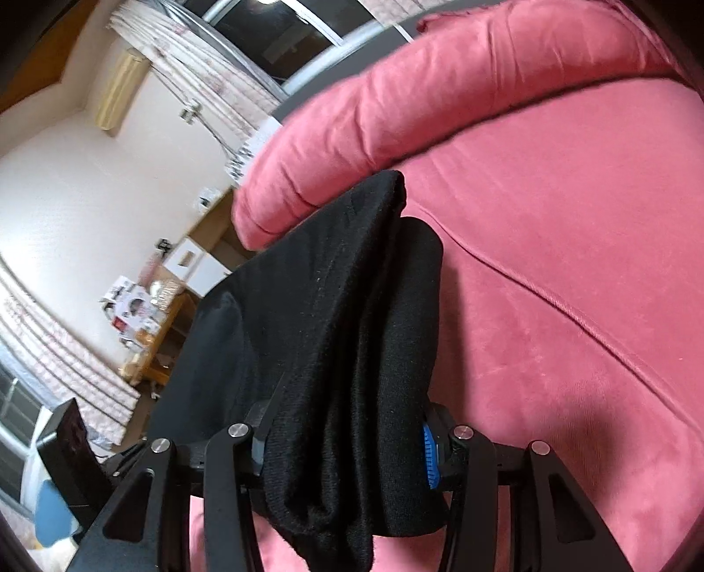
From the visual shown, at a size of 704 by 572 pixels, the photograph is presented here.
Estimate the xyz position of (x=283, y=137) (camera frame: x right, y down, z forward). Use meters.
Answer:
(-0.149, -0.378, 0.506)

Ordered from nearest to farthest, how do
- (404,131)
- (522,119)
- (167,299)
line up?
(522,119) < (404,131) < (167,299)

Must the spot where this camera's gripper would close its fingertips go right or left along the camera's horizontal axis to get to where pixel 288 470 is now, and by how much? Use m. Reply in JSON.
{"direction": "left", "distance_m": 0.018}

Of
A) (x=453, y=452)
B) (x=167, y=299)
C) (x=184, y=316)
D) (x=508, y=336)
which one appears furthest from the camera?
(x=184, y=316)

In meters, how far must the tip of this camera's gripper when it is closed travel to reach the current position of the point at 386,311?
0.043

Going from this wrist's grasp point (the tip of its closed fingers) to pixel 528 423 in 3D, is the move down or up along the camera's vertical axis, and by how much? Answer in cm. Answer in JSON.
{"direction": "down", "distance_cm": 2.5}

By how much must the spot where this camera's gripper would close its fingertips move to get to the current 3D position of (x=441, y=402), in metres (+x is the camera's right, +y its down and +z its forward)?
(0.056, 0.023, 0.024)

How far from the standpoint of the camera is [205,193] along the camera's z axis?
1867 mm

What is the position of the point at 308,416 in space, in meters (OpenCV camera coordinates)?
(-0.012, 0.032, 0.075)

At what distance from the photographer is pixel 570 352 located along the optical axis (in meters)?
0.113

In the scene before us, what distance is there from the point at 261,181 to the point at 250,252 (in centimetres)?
191.5

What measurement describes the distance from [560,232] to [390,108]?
355mm

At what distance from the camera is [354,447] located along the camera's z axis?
7.8 centimetres

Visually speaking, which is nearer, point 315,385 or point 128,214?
point 315,385

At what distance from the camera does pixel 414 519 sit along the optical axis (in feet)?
0.198

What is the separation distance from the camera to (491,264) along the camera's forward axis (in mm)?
185

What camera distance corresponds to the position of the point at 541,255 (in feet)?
0.517

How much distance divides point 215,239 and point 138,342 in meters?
0.989

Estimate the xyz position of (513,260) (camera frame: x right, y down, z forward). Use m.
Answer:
(0.122, -0.034, 0.173)

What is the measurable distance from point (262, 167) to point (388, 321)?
0.574 m

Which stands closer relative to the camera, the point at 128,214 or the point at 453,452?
the point at 453,452

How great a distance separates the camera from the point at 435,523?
62mm

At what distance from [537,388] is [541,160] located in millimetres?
248

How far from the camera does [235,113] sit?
133.8 centimetres

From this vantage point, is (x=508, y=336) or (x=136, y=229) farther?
(x=136, y=229)

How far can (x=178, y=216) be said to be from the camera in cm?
186.3

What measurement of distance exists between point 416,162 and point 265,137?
150.9cm
